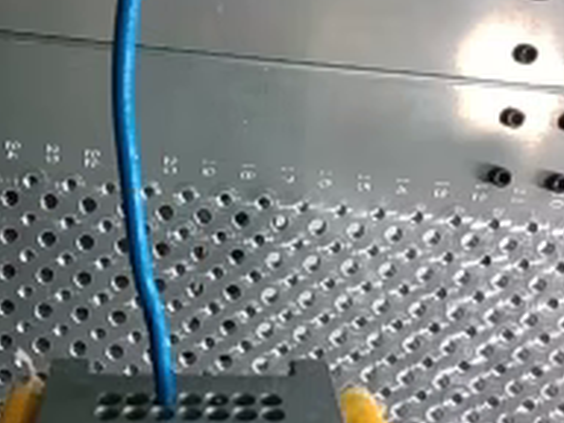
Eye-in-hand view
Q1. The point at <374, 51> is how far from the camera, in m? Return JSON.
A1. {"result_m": 0.447}

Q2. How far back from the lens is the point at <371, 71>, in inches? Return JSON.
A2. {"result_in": 17.7}

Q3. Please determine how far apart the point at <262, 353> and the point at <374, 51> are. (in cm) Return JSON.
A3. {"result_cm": 16.7}

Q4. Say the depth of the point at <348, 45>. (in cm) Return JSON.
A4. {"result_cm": 44.5}

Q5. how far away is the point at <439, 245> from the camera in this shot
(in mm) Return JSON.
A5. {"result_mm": 474}

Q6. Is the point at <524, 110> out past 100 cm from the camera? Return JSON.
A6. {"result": false}

